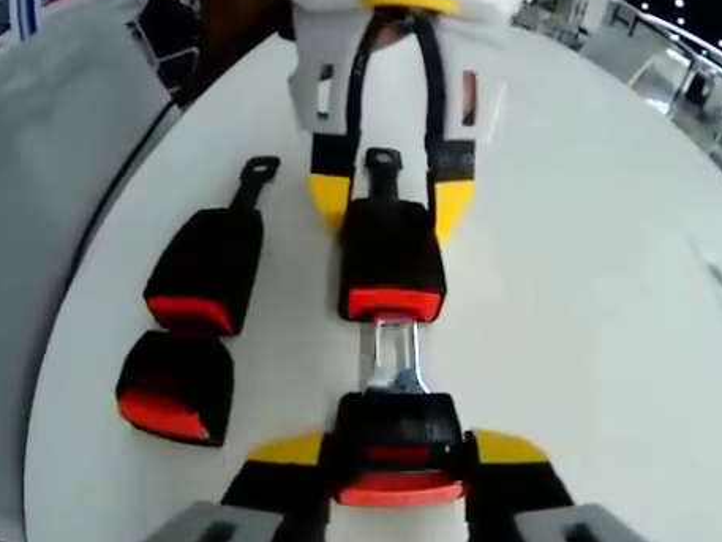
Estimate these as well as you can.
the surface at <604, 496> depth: 10.9 cm
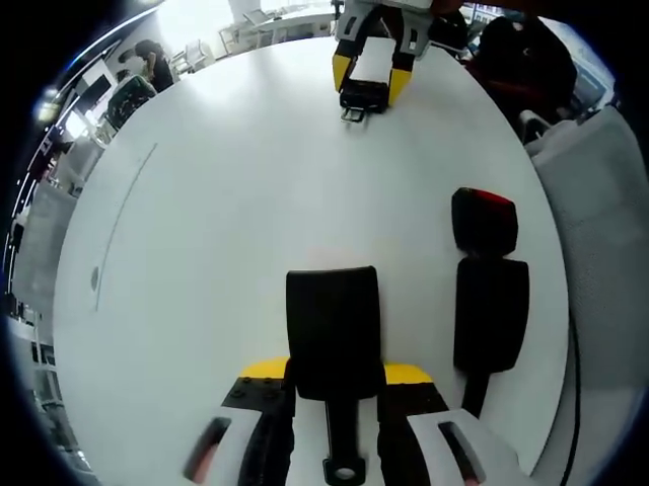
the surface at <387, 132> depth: 18.5 cm
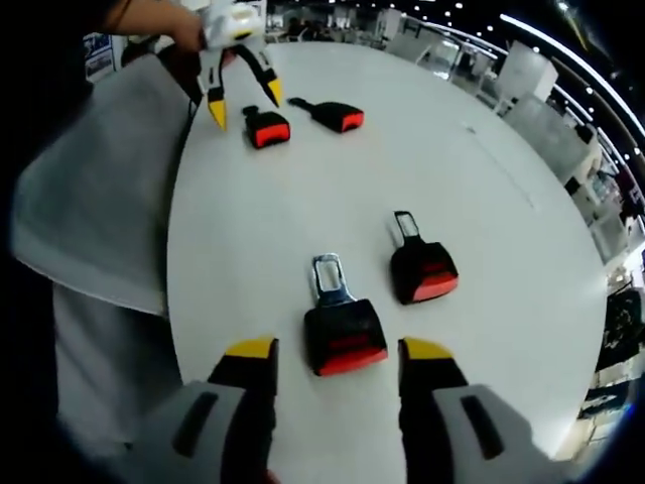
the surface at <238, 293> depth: 15.4 cm
